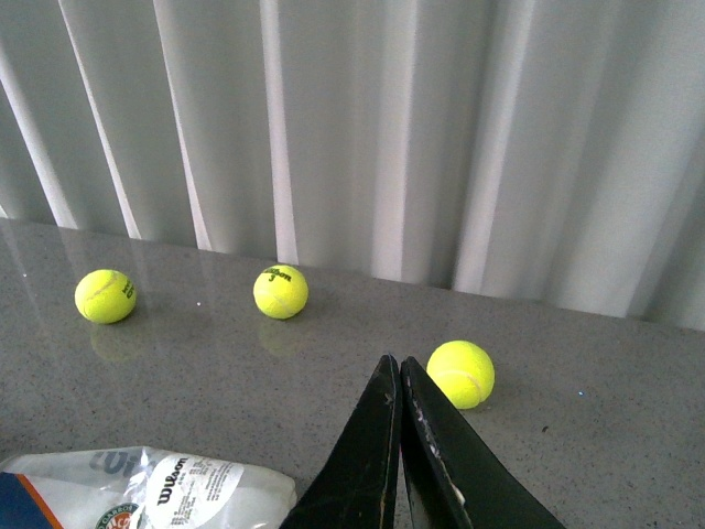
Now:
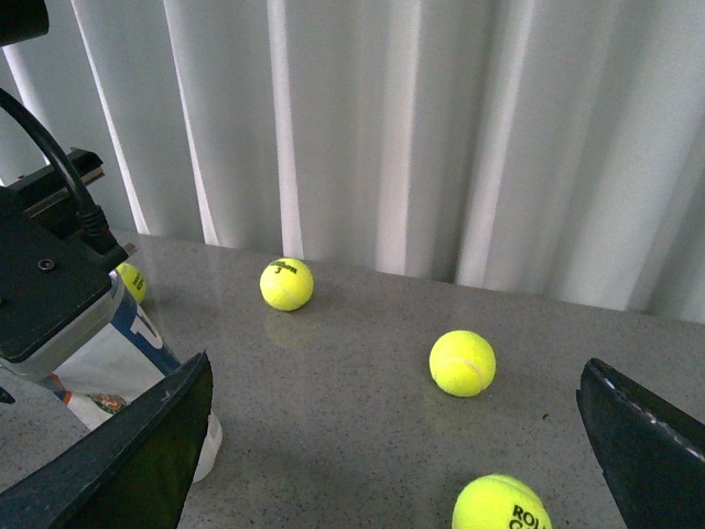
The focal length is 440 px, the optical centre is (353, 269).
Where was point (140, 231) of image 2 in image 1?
[131, 236]
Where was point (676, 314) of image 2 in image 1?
[676, 321]
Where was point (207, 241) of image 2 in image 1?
[200, 246]
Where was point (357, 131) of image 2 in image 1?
[352, 134]
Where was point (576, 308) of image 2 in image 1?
[575, 314]
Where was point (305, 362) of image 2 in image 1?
[299, 372]
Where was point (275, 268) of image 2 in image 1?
[269, 276]
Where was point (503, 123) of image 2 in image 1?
[502, 128]
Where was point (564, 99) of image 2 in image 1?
[564, 103]
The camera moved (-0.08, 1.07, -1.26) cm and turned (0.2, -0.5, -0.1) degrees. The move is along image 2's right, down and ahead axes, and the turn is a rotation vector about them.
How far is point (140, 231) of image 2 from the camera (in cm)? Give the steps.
In image 1: (131, 236)
Lens distortion: small
With the camera's turn undone = (131, 236) rotated by (-0.2, 0.5, 0.1) degrees = (136, 237)
Parallax in y = 237 - 231 = 6 px, too small to triangulate
Depth ≈ 76.9 cm
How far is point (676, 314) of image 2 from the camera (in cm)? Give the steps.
In image 1: (676, 321)
Lens distortion: small
With the camera's turn undone = (676, 321) rotated by (-0.2, 0.5, 0.1) degrees = (682, 323)
Parallax in y = 323 - 314 = 9 px, too small to triangulate
Depth ≈ 62.4 cm
